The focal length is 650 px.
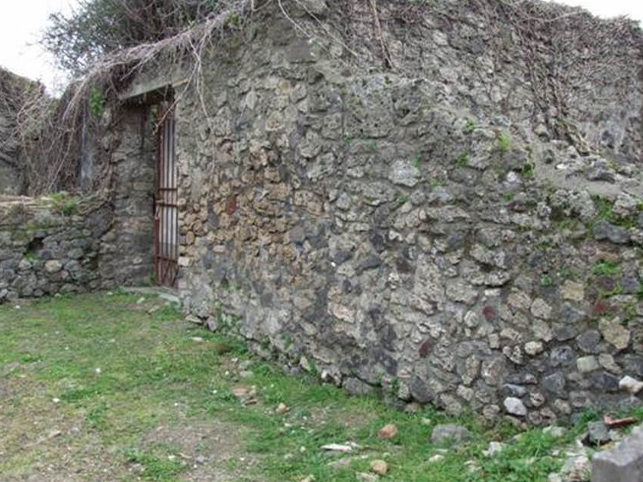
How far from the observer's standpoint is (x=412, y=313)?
4.07 m

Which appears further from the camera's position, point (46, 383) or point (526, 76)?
point (526, 76)

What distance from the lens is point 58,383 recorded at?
4.90 metres

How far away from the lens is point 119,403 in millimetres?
4512

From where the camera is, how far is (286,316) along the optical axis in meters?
5.16

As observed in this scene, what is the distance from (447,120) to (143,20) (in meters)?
4.97

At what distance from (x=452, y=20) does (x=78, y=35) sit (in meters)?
5.05

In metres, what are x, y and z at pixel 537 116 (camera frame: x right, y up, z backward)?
(2.17, 1.25, -6.44)

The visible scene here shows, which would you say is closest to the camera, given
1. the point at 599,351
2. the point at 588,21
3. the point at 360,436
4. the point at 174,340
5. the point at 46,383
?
the point at 599,351

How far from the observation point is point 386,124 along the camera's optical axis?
422 centimetres

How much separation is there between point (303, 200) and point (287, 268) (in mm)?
572

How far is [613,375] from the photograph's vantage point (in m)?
3.10

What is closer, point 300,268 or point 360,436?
point 360,436

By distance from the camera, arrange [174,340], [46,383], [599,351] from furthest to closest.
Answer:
1. [174,340]
2. [46,383]
3. [599,351]

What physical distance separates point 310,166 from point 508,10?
2868 millimetres

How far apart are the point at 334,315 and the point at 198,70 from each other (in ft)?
9.32

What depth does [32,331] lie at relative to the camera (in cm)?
649

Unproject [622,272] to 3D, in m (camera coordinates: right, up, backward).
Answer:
(1.46, -0.15, -3.10)

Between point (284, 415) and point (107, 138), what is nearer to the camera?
point (284, 415)

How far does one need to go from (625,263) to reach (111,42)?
6851 millimetres

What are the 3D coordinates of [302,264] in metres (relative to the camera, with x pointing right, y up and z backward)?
(-0.15, -0.18, -4.99)

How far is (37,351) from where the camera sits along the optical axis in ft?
19.0

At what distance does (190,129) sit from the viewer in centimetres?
660
